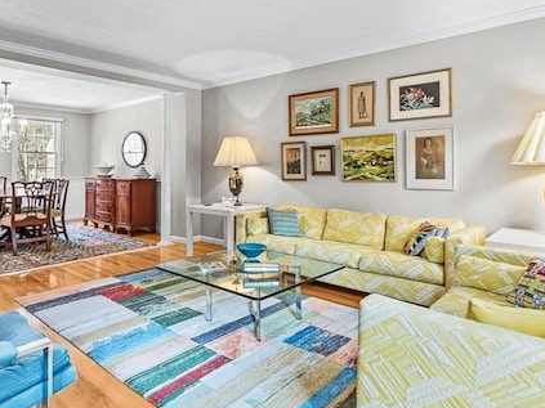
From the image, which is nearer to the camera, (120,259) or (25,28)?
(25,28)

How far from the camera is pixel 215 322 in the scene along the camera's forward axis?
290cm

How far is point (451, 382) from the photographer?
4.41ft

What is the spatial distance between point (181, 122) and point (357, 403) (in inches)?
194

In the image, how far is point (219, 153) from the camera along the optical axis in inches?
196

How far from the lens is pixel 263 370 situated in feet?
7.50

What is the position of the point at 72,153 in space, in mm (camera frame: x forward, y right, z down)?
(7957, -4361, -1093)

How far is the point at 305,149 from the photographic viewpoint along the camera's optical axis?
479 centimetres

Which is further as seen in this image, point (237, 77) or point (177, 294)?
point (237, 77)

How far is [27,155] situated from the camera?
7234 millimetres

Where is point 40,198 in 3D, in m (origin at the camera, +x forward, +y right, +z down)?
(5.15, -3.28, -0.07)

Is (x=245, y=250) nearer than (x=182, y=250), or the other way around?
(x=245, y=250)

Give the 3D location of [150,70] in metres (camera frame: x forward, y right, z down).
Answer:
(4.79, -1.60, -1.74)

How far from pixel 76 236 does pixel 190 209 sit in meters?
2.64

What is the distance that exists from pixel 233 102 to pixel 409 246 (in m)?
3.11

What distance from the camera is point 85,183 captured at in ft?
24.1

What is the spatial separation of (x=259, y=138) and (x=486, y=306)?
3984mm

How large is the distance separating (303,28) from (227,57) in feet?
3.72

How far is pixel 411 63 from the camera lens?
4.01m

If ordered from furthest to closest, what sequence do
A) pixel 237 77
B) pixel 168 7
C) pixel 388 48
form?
pixel 237 77 → pixel 388 48 → pixel 168 7

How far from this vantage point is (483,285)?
2677 millimetres

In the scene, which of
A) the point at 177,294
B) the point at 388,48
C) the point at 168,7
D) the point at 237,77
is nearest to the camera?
the point at 168,7

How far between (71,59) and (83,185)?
15.2 ft
